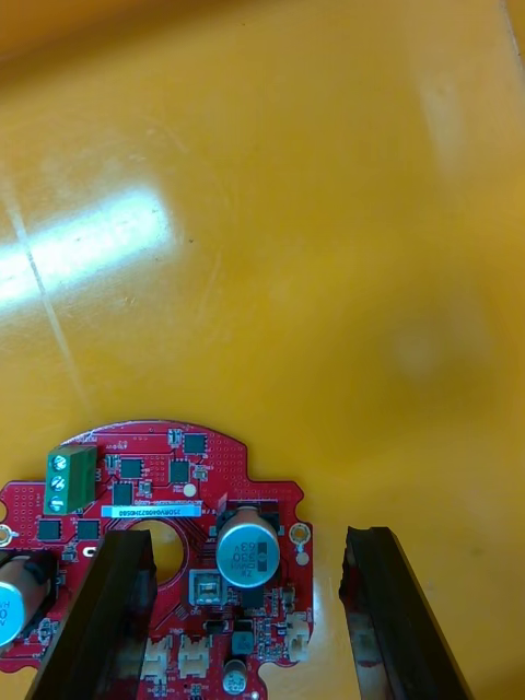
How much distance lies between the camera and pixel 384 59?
11.8 cm

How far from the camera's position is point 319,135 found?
0.391ft

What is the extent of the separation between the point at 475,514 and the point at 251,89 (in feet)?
0.462

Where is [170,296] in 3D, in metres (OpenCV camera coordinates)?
(-0.023, -0.012, 0.122)

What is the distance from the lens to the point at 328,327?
12.4 cm

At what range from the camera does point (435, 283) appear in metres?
0.124

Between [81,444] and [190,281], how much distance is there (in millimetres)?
55

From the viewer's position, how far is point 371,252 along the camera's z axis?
122 millimetres

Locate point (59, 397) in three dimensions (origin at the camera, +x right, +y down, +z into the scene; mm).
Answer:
(-55, 17, 123)

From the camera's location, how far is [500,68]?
119 mm

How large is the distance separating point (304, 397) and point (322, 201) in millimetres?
56

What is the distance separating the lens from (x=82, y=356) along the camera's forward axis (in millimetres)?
122

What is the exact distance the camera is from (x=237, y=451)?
12.3cm

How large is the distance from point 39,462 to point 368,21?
15.5 centimetres
